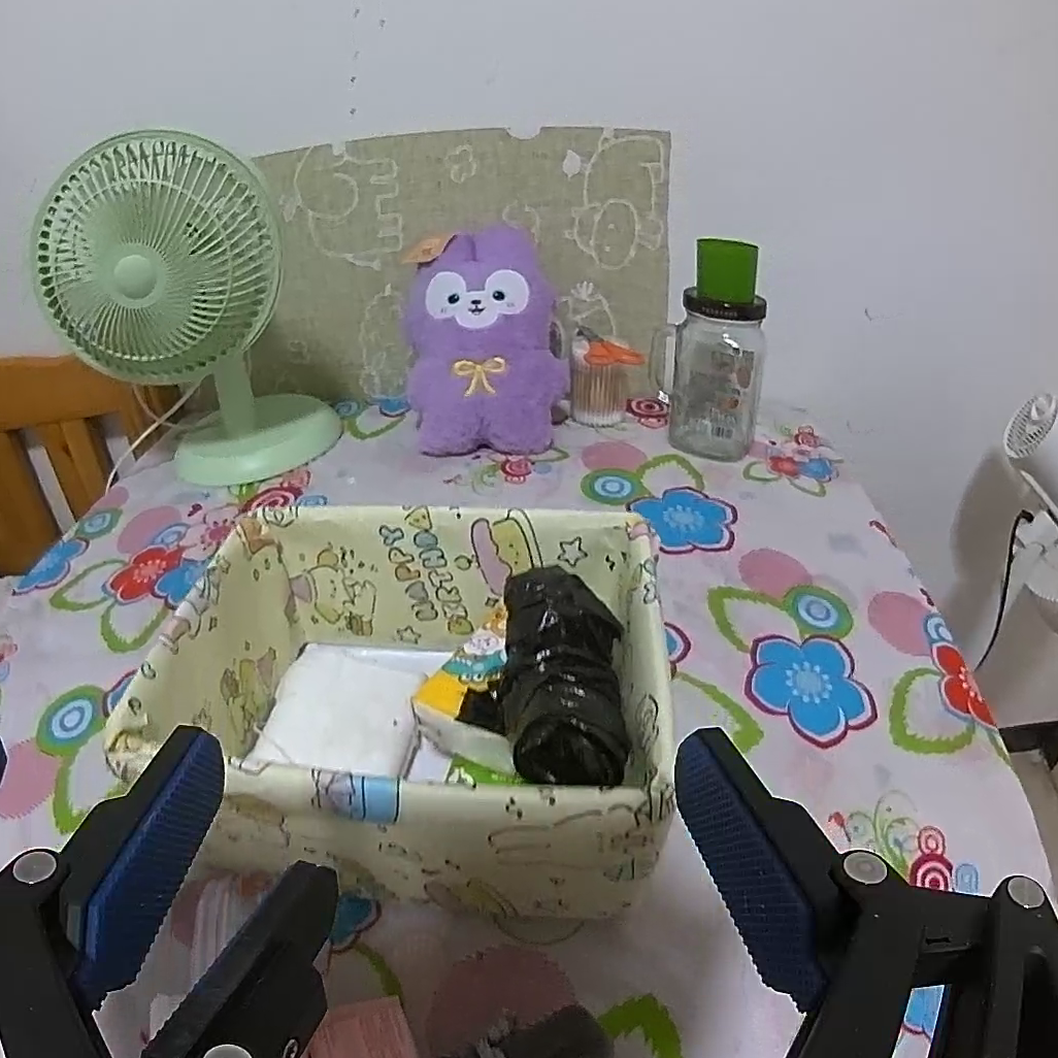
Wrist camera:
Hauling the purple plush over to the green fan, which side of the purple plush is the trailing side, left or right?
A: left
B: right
B
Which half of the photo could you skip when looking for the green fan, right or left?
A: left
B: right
B
